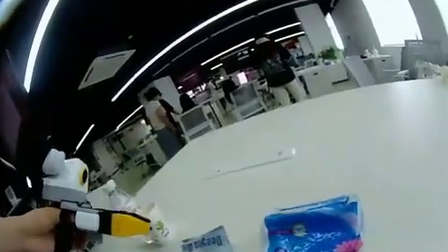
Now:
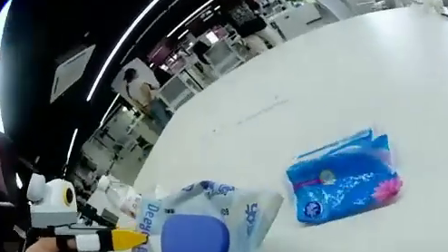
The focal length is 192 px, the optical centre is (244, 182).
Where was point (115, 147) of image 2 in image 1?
[124, 156]
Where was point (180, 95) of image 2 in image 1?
[198, 126]
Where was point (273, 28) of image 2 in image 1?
[300, 82]
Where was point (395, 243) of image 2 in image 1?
out of view
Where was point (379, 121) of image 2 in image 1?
[360, 190]
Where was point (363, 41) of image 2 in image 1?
[372, 111]
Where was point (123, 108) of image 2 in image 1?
[142, 120]
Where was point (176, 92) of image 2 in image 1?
[195, 121]
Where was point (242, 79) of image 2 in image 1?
[256, 128]
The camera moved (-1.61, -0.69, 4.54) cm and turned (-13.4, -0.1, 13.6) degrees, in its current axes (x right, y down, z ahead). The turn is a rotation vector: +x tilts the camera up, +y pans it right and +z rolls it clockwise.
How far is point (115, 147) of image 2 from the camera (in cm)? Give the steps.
Match in image 1: (124, 156)
Lens distortion: too large to triangulate
Depth: about 464.5 cm
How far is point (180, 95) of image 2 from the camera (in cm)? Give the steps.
Match in image 1: (198, 126)
Lens distortion: too large to triangulate
Depth: about 253.6 cm
